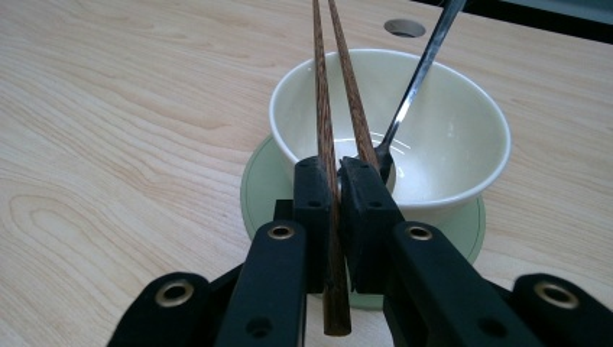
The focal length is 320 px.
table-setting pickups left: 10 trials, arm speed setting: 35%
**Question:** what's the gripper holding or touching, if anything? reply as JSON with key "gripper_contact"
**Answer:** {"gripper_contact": "wooden chopsticks"}

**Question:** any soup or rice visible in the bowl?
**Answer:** No, none visible

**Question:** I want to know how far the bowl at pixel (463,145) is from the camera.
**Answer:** 18.4 centimetres

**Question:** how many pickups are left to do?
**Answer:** 10 trials

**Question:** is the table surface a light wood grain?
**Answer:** Yes, light wood grain

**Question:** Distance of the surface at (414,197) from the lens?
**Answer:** 20.2 centimetres

